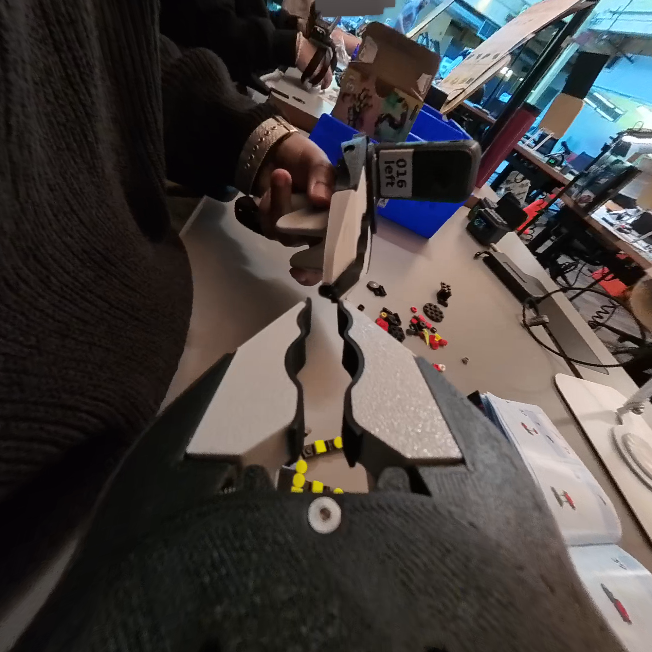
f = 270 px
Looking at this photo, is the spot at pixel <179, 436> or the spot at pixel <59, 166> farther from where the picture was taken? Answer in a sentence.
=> Of the spot at pixel <179, 436> and the spot at pixel <59, 166>, the more distant from the viewpoint is the spot at pixel <59, 166>.
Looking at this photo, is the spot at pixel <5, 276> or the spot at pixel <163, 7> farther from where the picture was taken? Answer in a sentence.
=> Of the spot at pixel <5, 276> and the spot at pixel <163, 7>, the more distant from the viewpoint is the spot at pixel <163, 7>.
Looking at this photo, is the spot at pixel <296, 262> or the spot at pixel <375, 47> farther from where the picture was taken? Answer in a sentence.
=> Of the spot at pixel <296, 262> and the spot at pixel <375, 47>, the more distant from the viewpoint is the spot at pixel <375, 47>.
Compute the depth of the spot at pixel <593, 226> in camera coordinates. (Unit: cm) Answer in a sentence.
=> The z-distance from the camera to the spot at pixel <593, 226> is 160.2 cm.
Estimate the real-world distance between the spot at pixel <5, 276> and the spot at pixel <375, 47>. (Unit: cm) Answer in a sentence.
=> The distance separating the spot at pixel <5, 276> and the spot at pixel <375, 47> is roughly 60.9 cm.
